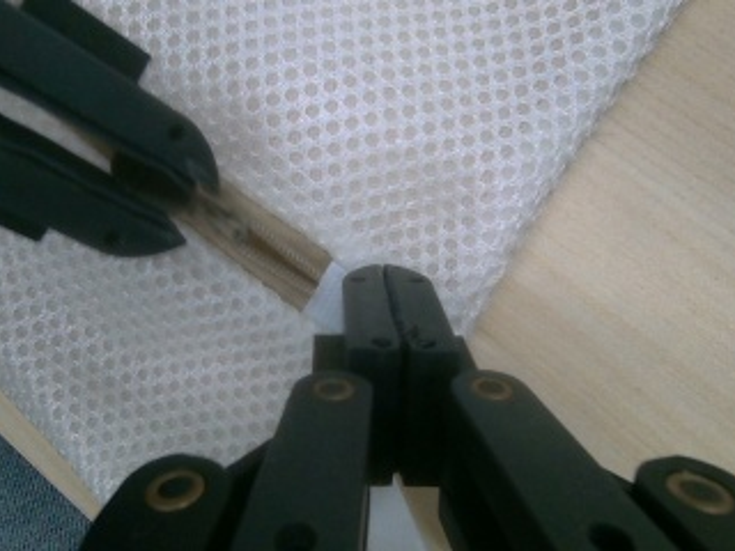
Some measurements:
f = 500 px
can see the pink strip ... no
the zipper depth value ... 11.1 centimetres
